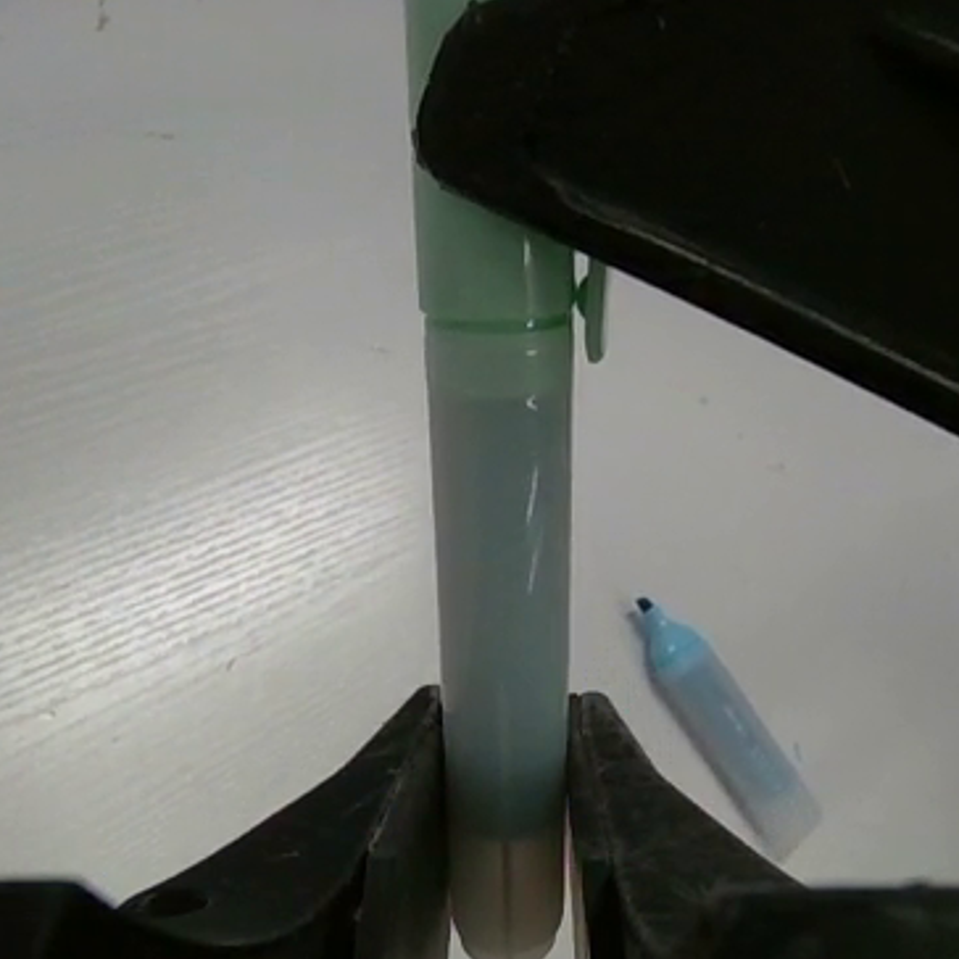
In the comparison between the light-blue marker seen at <712, 707> and the green highlighter, the closer to the camera is the green highlighter.
The real-world length of the light-blue marker seen at <712, 707> comes to approximately 10 centimetres.
